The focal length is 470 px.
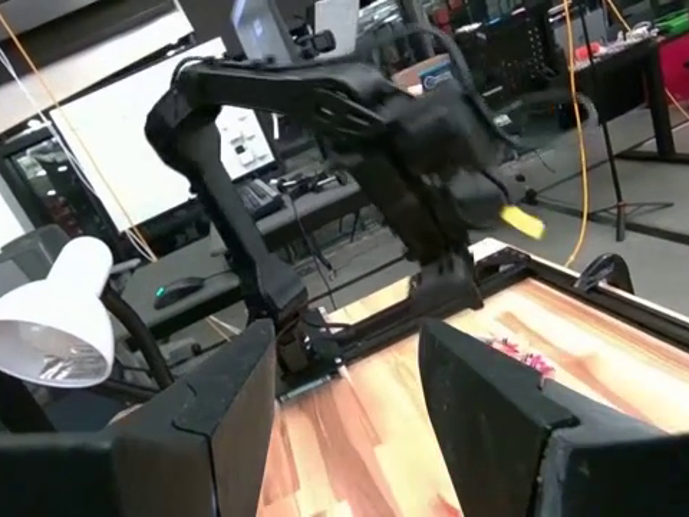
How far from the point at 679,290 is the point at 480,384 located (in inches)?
87.62

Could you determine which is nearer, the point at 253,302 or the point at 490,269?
the point at 253,302

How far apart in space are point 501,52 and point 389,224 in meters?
2.03

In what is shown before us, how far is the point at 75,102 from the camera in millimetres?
2905

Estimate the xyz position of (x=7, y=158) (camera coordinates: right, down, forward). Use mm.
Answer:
(-2370, -704, 3076)

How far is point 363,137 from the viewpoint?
0.40 metres

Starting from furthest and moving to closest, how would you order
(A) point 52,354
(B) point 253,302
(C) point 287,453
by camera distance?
(B) point 253,302, (C) point 287,453, (A) point 52,354

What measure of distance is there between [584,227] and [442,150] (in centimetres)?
257.1

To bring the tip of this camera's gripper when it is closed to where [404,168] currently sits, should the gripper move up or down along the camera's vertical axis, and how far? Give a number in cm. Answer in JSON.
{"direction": "up", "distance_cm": 9.8}

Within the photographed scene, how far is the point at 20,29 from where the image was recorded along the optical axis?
108.84 inches

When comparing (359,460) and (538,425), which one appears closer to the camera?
(538,425)

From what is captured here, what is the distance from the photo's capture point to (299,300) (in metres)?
0.64

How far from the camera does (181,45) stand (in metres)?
3.08

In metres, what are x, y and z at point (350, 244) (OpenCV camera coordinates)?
(0.045, -0.110, 3.717)

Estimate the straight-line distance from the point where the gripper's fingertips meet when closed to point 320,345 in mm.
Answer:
584

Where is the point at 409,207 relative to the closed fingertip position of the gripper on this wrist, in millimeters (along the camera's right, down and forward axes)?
(57, -65, 325)

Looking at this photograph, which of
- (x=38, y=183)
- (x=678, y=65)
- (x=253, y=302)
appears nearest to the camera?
(x=253, y=302)

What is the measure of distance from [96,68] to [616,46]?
3.11m

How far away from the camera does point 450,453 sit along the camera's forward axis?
0.296 ft

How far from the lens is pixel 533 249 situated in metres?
2.65

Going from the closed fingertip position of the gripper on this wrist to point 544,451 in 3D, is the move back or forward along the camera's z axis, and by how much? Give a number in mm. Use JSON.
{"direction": "back", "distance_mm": 48}

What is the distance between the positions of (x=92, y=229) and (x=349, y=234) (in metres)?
1.93

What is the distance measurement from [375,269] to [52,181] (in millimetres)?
2374

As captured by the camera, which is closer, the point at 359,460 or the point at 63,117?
the point at 359,460

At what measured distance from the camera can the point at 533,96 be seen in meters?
2.26

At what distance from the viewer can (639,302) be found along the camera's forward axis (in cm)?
54.6

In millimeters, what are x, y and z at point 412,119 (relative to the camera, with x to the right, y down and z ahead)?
(55, -114, 387)
